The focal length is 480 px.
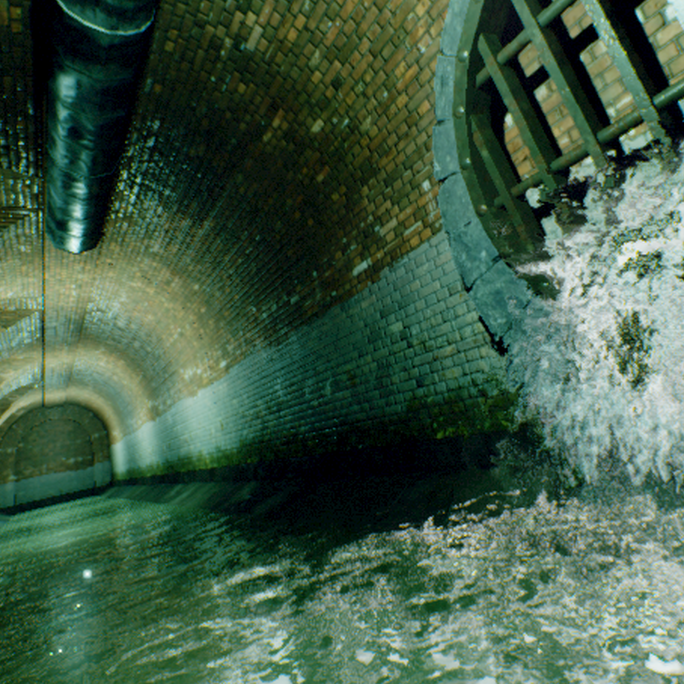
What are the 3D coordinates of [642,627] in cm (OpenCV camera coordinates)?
(102, 95, 167)

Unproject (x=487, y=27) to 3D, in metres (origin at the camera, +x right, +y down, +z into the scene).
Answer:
(0.86, -1.86, 2.59)

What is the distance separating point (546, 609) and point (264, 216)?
17.7ft

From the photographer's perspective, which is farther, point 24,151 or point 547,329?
point 24,151

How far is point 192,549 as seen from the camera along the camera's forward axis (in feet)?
19.1

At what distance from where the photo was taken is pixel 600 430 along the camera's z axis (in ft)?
9.22

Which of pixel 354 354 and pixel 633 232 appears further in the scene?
pixel 354 354

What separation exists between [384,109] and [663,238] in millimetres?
2593

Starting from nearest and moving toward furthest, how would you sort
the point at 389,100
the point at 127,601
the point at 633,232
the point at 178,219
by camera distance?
1. the point at 633,232
2. the point at 389,100
3. the point at 127,601
4. the point at 178,219

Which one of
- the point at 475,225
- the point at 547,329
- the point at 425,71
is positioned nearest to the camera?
the point at 547,329

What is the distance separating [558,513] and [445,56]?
2998mm

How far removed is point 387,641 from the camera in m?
2.42

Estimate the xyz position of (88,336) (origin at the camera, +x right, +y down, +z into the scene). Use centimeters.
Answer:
(-706, -26, 1425)

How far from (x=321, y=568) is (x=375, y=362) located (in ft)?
6.85

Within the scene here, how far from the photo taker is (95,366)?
17.6 m

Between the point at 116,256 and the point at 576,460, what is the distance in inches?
341

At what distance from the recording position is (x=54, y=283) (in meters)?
9.81

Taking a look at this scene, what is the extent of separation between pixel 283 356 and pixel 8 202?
172 inches

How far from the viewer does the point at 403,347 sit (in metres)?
4.54

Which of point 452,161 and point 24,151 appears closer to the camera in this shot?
point 452,161

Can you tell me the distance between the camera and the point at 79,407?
86.0 feet

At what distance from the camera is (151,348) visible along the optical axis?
517 inches

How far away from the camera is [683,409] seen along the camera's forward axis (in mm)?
2223
